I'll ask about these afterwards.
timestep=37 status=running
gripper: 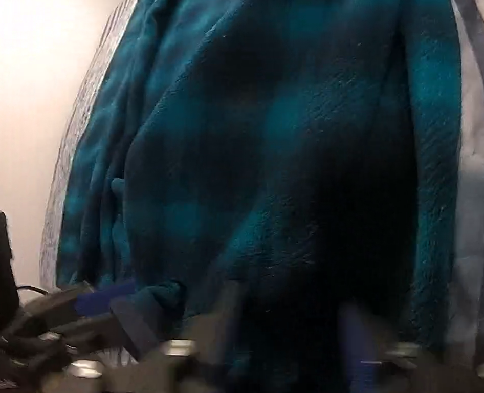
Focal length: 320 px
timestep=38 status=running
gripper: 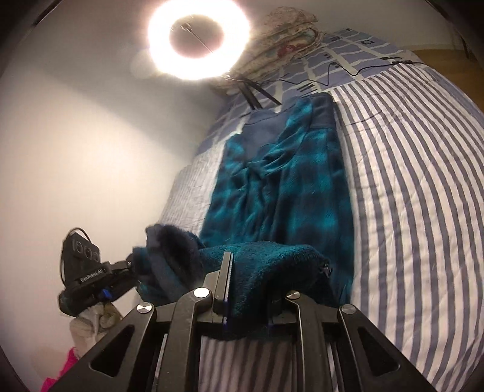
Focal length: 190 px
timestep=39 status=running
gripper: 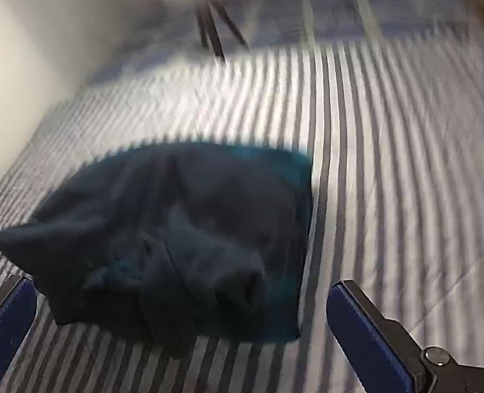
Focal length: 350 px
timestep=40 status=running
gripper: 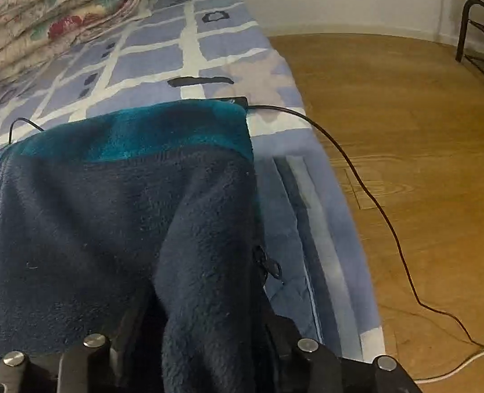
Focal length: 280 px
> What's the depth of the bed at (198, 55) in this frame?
14.2 inches
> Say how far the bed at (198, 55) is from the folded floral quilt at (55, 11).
22.1 inches
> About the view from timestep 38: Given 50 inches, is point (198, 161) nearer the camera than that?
yes
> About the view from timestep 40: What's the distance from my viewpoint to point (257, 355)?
3.1 inches
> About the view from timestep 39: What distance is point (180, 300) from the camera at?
9.4 inches
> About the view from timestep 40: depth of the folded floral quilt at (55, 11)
19.9 inches
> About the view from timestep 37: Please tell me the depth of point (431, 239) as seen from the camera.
3.7 inches
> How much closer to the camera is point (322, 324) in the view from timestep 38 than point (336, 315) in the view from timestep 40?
2.9 inches
